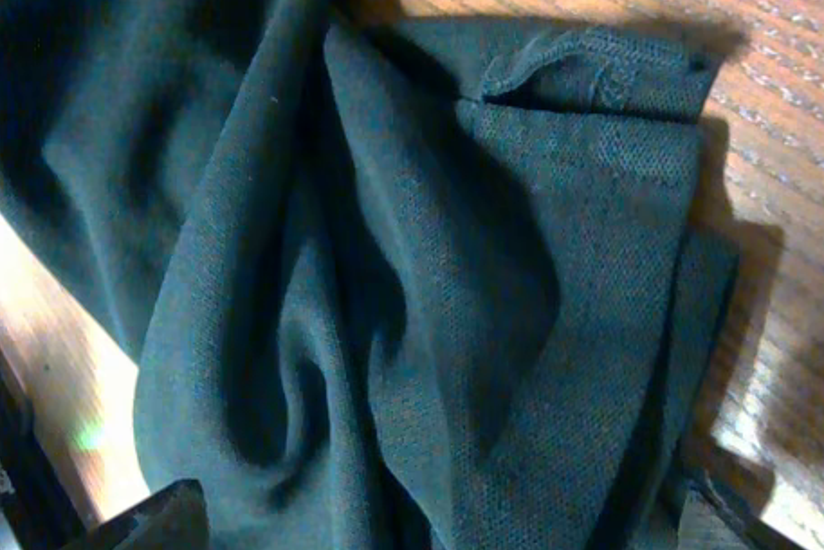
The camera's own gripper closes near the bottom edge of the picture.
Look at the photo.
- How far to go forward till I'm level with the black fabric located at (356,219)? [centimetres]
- Roughly 7.1 centimeters.
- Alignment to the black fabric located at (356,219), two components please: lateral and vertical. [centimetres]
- 2.3 centimeters to the left and 3.3 centimeters up.
